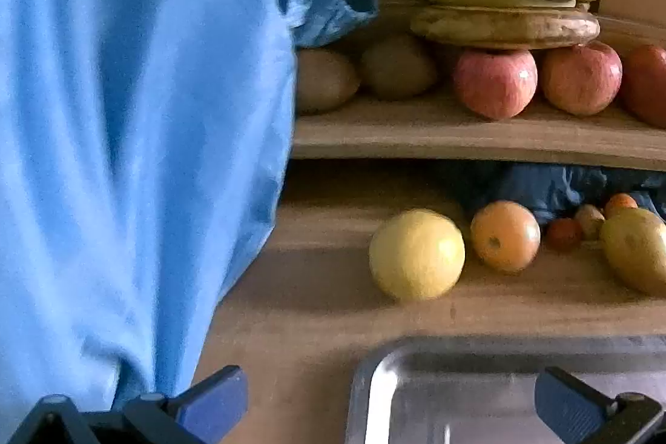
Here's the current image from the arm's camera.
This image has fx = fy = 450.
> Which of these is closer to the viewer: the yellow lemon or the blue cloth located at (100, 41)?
The blue cloth.
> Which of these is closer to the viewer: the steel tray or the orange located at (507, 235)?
The steel tray.
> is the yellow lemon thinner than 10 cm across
Yes.
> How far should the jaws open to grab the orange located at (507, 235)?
4.7 cm.
